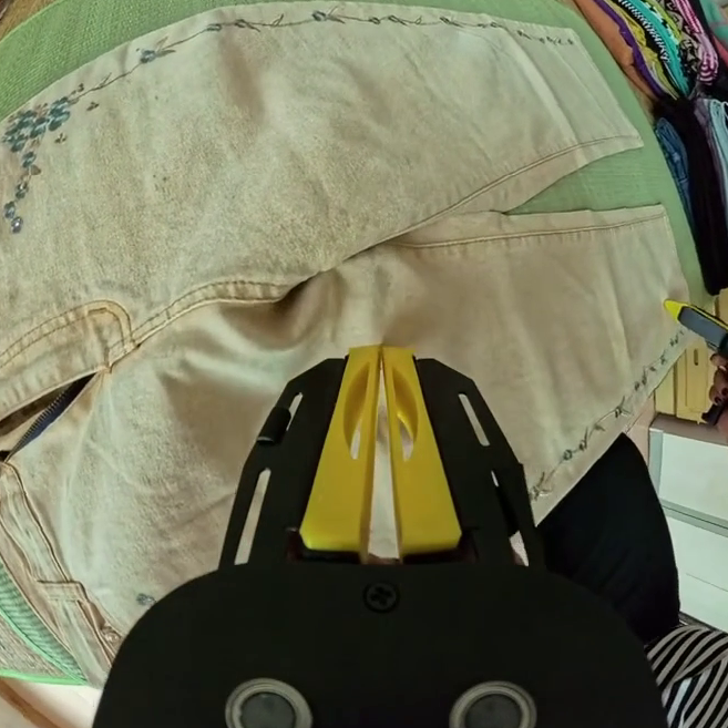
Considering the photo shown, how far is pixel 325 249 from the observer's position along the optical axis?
18.9cm

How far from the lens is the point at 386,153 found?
205mm

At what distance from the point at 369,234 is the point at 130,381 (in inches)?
6.95

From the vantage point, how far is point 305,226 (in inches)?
7.46

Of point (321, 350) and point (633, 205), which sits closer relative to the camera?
point (321, 350)

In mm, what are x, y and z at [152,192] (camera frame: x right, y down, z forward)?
(-145, -114, 166)

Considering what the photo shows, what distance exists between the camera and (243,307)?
0.577 feet

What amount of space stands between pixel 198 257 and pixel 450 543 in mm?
201

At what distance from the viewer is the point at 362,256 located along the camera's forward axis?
0.196 m

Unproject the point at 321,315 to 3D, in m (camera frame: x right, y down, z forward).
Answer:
(-0.025, -0.029, 0.185)

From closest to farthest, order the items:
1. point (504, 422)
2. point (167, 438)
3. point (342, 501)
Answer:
point (342, 501) → point (167, 438) → point (504, 422)

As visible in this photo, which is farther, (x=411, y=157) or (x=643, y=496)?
(x=643, y=496)

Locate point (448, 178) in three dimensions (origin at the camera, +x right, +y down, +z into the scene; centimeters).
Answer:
(6.5, -14.7, 21.8)

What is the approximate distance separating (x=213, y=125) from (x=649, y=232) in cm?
56.0

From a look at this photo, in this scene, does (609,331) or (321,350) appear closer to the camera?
(321,350)

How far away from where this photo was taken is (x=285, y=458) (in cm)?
8.1

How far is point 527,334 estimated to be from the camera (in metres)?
0.236

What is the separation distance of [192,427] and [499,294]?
0.765 ft

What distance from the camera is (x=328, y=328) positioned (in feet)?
0.612

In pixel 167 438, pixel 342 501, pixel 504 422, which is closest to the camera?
pixel 342 501

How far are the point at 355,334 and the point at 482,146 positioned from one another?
0.700ft

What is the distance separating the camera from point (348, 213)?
19.2 cm

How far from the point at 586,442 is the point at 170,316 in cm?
37.4
